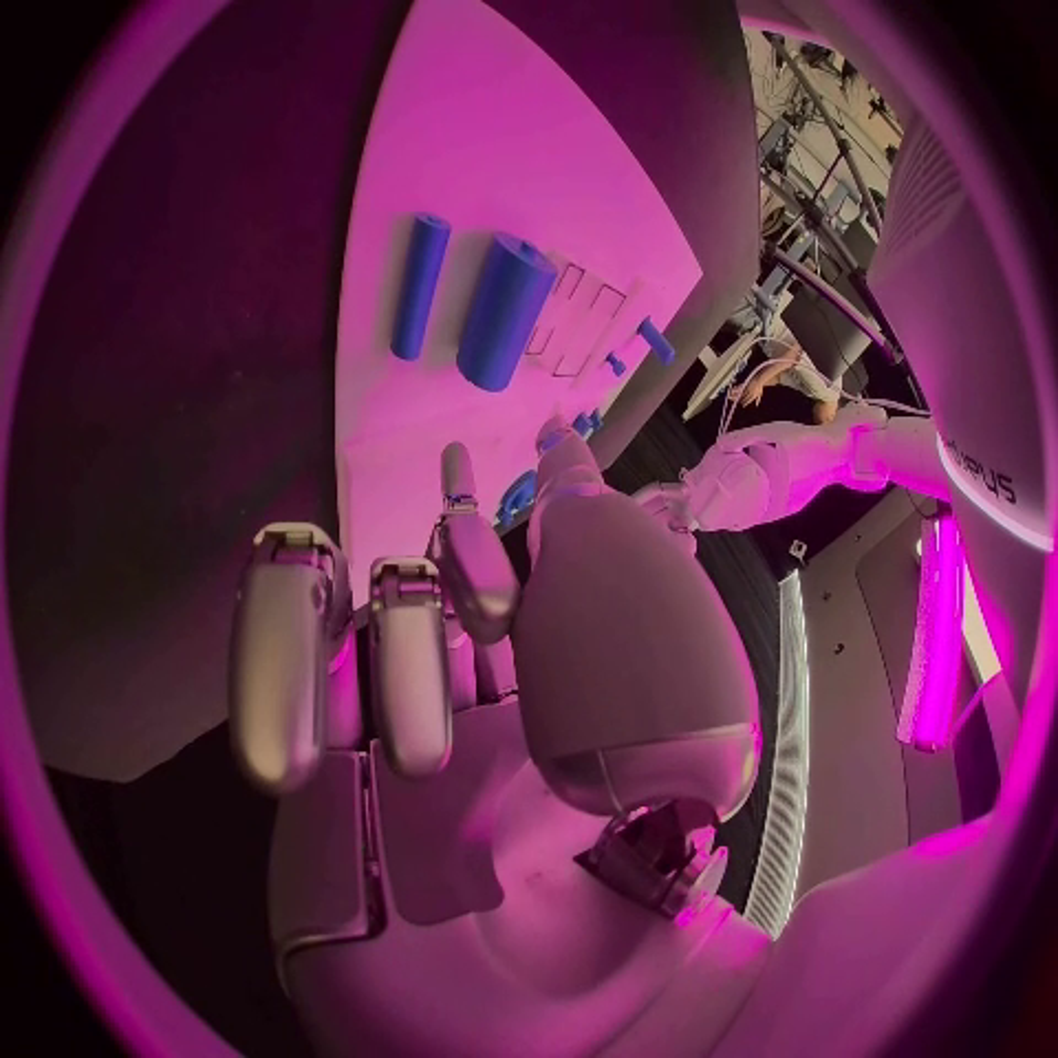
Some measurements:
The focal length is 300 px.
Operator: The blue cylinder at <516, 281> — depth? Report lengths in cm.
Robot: 10.9
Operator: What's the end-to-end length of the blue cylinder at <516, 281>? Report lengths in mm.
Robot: 61
